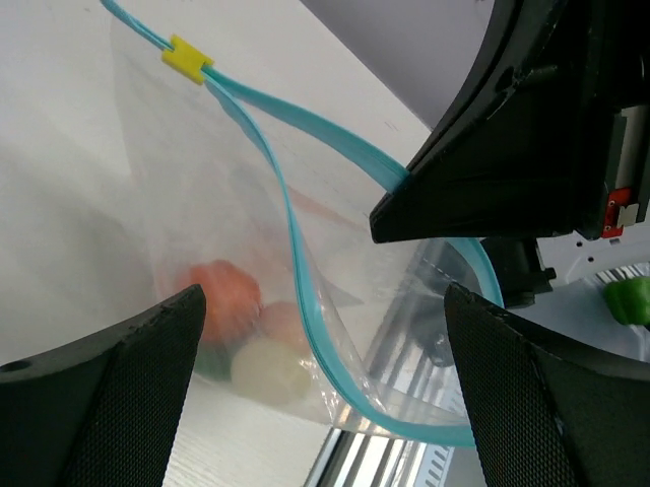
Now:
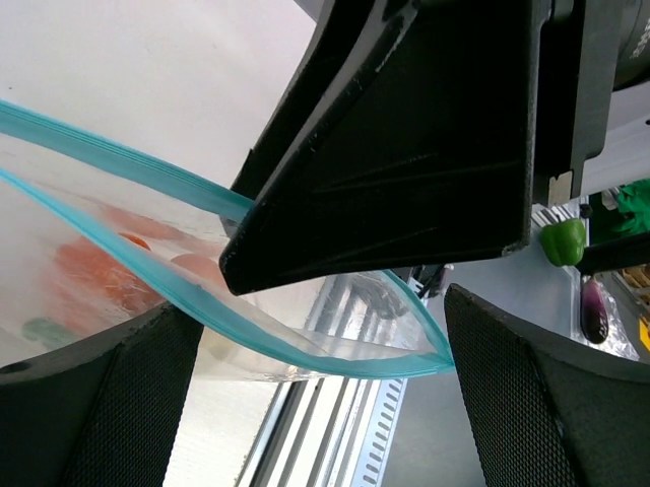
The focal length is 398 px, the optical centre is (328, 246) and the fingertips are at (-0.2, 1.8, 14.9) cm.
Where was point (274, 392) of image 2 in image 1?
[324, 439]
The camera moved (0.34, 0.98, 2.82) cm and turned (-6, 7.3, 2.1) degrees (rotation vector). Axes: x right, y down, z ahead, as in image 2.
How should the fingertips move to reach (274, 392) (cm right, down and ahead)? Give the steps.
Same point in image 1: (324, 439)
Lens distortion: small
Without the rotation = (324, 439) rotated by (6, -7.3, -2.1) degrees = (280, 392)
Shift in x = 280 - 274 = 6 px, too small to triangulate
Depth by eye ≈ 38.2 cm
Right of the camera = (x - centre x) * depth / focal length = (274 - 328) * 38.2 / 398 = -5.2 cm
Down from the camera = (y - centre y) * depth / focal length = (392 - 246) * 38.2 / 398 = 14.0 cm
From the fingertips = (right, down, depth) - fingertips = (-5.2, 14.0, 38.2) - (-0.2, 1.8, 14.9) = (-5.0, 12.2, 23.3) cm
Between the fingers? no
